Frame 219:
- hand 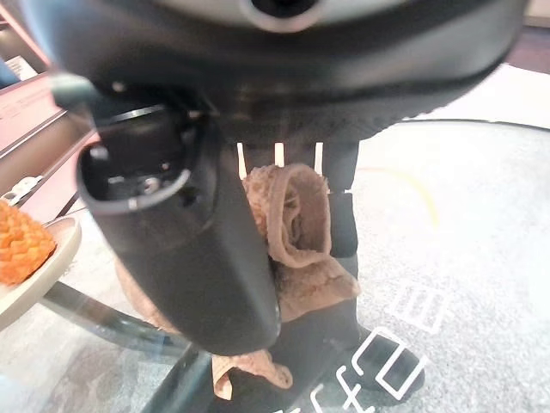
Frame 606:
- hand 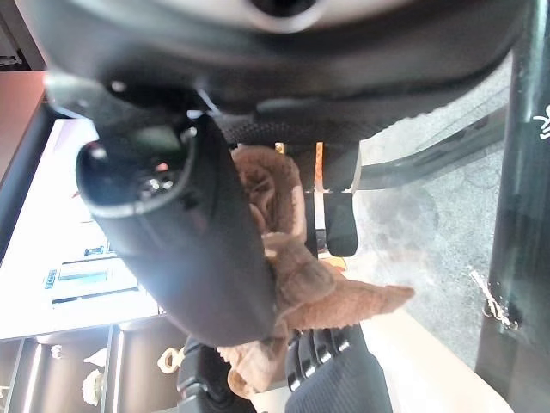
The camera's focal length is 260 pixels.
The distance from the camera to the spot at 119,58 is 4.5 cm.
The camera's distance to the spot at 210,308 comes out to 7.3 cm.
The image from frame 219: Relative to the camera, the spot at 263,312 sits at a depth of 8.0 cm.
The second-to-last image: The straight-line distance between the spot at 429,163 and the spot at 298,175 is 16.6 cm.
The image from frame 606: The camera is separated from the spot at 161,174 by 5.5 cm.
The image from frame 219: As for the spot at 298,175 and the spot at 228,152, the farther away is the spot at 298,175.
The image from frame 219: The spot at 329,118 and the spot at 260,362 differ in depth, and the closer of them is the spot at 329,118.
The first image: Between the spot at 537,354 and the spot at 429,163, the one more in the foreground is the spot at 537,354.
